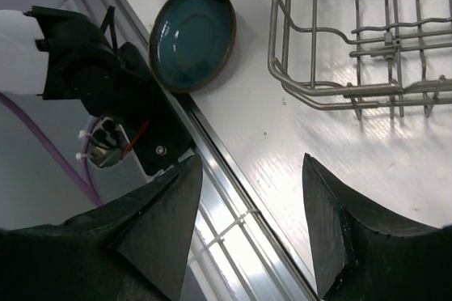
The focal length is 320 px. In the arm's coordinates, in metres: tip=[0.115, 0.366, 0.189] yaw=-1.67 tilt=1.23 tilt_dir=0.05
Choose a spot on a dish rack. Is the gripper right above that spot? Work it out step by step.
Dish rack: at (383, 44)
Going straight down, the gripper lands at: (330, 198)
Offset right in the picture ~ 0.066 m
Offset up in the picture ~ 0.149 m
Picture right, in the arm's axes = (cos(yaw), sin(yaw)) = (cos(-1.67), sin(-1.67)) = (-0.099, -0.995)
Picture up, in the arm's axes = (-sin(yaw), cos(yaw)) = (0.995, -0.099)
Move = offset right * picture right + offset up * picture up = 0.066 * (-0.099, -0.995) + 0.149 * (0.995, -0.099) = (0.142, -0.080) m
Target = tip + move = (0.115, 0.366) + (0.142, -0.080) = (0.257, 0.286) m
Distance to move = sqrt(0.142**2 + (-0.080)**2) = 0.163 m
Lined up (within 0.02 m)? 0.163 >= 0.02, so no
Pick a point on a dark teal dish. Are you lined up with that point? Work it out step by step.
Dark teal dish: at (193, 33)
Going straight down, the gripper lands at: (330, 198)
Offset right in the picture ~ -0.160 m
Offset up in the picture ~ 0.214 m
Picture right, in the arm's axes = (cos(yaw), sin(yaw)) = (cos(-1.67), sin(-1.67)) = (-0.099, -0.995)
Picture up, in the arm's axes = (-sin(yaw), cos(yaw)) = (0.995, -0.099)
Move = offset right * picture right + offset up * picture up = -0.160 * (-0.099, -0.995) + 0.214 * (0.995, -0.099) = (0.229, 0.138) m
Target = tip + move = (0.115, 0.366) + (0.229, 0.138) = (0.344, 0.504) m
Distance to move = sqrt(0.229**2 + 0.138**2) = 0.267 m
Lined up (within 0.02 m)? 0.267 >= 0.02, so no
